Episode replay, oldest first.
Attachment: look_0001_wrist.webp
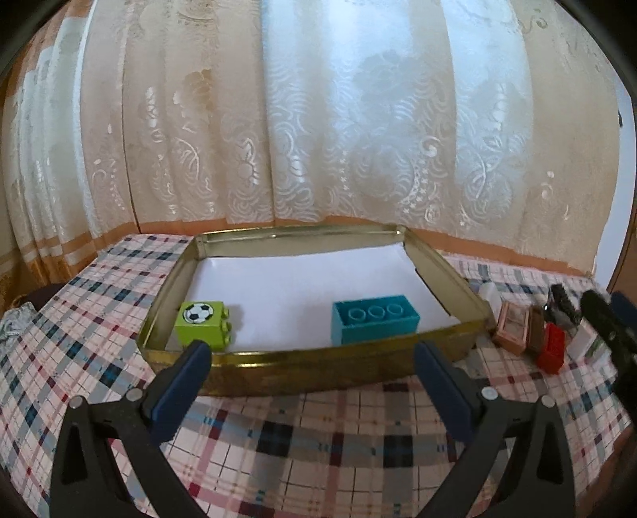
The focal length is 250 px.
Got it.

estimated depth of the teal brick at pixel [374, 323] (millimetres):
166
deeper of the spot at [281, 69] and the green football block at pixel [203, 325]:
spot at [281, 69]
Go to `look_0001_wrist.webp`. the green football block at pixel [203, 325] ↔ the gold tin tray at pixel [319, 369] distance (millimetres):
93
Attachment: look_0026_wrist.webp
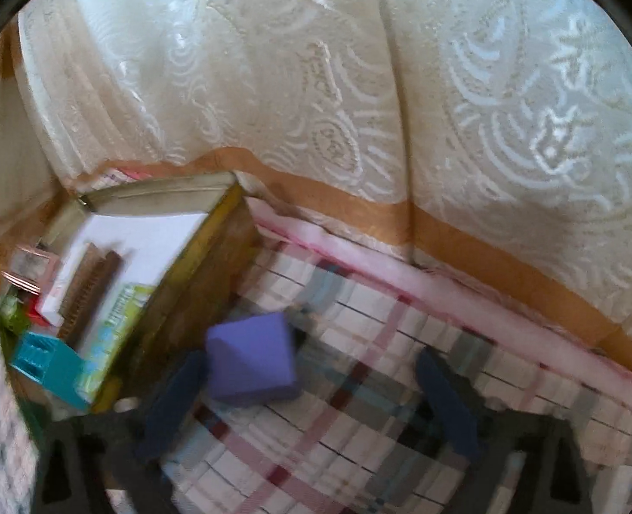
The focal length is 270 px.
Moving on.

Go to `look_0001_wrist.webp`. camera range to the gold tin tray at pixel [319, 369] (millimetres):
152
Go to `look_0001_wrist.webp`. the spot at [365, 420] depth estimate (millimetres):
146
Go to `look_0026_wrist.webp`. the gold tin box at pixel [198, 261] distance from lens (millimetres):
114
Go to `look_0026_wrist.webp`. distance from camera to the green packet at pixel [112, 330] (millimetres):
106
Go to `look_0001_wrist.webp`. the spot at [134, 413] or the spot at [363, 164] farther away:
spot at [363, 164]
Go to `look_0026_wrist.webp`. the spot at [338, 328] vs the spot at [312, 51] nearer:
spot at [312, 51]
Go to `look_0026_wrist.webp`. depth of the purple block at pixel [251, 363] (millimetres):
101
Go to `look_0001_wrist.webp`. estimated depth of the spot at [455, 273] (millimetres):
222
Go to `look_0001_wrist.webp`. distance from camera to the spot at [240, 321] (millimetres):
224
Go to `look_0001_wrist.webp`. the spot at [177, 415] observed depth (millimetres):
65
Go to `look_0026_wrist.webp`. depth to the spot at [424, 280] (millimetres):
133
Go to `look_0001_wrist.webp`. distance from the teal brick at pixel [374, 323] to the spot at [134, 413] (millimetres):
152
